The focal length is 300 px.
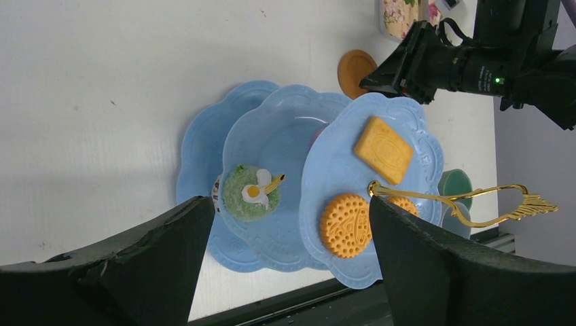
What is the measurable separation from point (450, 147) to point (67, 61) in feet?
2.17

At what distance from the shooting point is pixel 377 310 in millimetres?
523

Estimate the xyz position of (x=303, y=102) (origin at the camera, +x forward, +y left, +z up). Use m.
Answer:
(0.321, -0.013, 0.070)

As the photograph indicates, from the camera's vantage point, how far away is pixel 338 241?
216mm

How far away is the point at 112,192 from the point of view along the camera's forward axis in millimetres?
329

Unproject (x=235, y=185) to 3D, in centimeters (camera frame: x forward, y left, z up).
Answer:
(27.4, 5.2, -1.7)

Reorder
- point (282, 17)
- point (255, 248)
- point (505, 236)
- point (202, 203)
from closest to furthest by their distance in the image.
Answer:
1. point (202, 203)
2. point (255, 248)
3. point (282, 17)
4. point (505, 236)

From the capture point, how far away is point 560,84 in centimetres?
28.2

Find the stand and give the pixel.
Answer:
(292, 136)

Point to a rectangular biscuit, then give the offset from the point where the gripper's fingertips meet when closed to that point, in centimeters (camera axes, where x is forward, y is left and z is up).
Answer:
(384, 149), offset (8.7, -7.6, 3.2)

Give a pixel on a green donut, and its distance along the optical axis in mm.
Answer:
[250,193], 265 mm

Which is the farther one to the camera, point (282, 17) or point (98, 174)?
point (282, 17)

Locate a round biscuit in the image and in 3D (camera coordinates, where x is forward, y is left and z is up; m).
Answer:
[347, 224], at (0.219, -0.041, -0.043)

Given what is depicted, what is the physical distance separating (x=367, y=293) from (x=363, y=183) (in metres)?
0.35

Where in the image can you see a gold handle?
[475, 203]

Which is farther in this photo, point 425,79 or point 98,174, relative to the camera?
point 425,79

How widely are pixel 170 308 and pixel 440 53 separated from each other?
41.8 centimetres

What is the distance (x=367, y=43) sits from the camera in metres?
0.51

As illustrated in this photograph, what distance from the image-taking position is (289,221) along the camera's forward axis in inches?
12.70

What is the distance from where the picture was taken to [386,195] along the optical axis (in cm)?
24.6

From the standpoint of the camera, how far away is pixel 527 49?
0.30 m

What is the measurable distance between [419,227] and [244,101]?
12.77 inches
